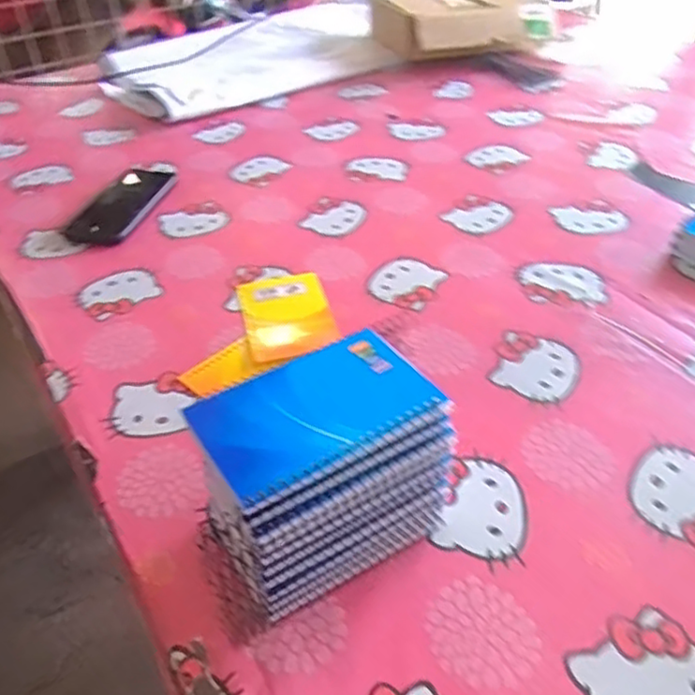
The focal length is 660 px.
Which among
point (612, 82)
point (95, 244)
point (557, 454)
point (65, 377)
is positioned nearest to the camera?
point (557, 454)

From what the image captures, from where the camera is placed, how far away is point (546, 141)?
35.81 inches

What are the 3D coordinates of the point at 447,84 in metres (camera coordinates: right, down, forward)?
(0.164, -0.432, 1.087)

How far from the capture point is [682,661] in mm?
375

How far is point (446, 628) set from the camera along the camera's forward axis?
39.5 cm

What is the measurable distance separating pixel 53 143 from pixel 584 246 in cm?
76.5

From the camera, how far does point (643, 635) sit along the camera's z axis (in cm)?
38.6

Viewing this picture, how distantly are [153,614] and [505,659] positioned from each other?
0.698 feet

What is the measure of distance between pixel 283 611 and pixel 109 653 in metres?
1.007

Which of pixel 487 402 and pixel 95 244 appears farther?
pixel 95 244

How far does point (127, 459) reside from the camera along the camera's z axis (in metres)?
0.499

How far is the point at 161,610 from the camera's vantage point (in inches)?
16.06

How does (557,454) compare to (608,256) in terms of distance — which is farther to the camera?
(608,256)

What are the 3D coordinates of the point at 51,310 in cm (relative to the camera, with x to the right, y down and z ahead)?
(-29.8, -3.7, 66.7)

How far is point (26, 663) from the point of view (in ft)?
4.145

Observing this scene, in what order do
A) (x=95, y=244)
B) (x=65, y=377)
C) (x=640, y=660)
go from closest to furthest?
(x=640, y=660) → (x=65, y=377) → (x=95, y=244)

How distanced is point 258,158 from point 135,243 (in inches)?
9.29

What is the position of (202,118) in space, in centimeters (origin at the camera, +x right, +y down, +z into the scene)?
(-21.6, -34.2, 98.6)

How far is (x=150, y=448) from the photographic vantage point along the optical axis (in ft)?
1.675

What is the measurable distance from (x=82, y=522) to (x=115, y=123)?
837 millimetres

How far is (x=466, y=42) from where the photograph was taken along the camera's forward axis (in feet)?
3.634

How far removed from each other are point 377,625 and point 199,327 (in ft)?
1.085

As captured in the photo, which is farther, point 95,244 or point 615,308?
point 95,244
